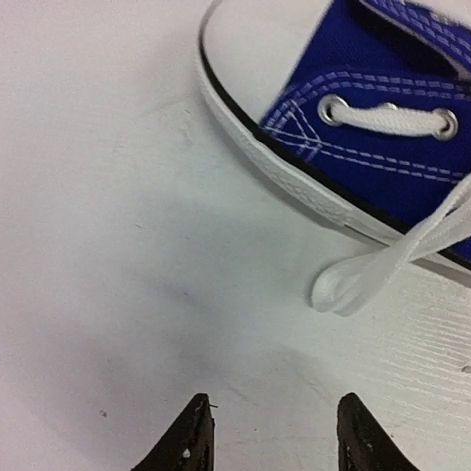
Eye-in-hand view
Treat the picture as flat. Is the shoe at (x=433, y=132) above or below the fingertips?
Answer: The shoe at (x=433, y=132) appears above the fingertips in the picture.
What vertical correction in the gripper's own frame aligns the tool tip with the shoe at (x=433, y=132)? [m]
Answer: For the arm to point straight at the shoe at (x=433, y=132), its up/down shift in the tool frame is 0.075 m up.
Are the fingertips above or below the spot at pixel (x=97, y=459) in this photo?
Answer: The fingertips appear above the spot at pixel (x=97, y=459) in the photo.
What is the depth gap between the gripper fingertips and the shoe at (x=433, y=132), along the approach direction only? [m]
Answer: 0.033 m along the approach axis.
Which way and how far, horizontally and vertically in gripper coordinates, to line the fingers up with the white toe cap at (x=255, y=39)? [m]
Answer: Shift 0.009 m to the left and 0.103 m up.
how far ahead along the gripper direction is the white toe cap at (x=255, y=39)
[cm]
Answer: I'd say 6.0 cm.
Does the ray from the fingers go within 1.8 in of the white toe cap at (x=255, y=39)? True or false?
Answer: False
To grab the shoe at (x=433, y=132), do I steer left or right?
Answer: Pretty sure it's right.
